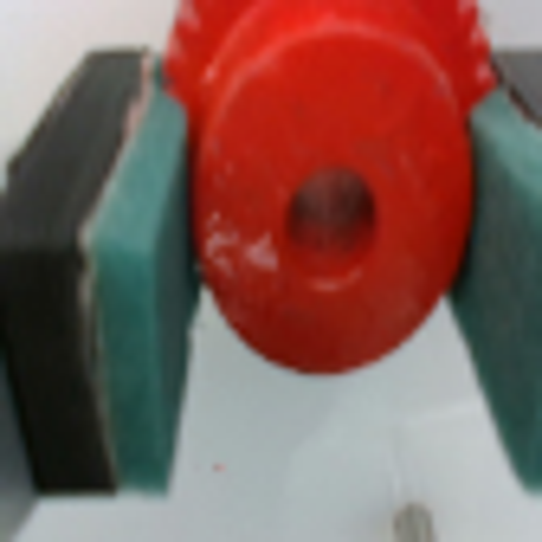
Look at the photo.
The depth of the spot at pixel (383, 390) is 30.8 cm.
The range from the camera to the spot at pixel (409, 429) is 32.1 cm.
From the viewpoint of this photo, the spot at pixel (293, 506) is 33.7 cm away.
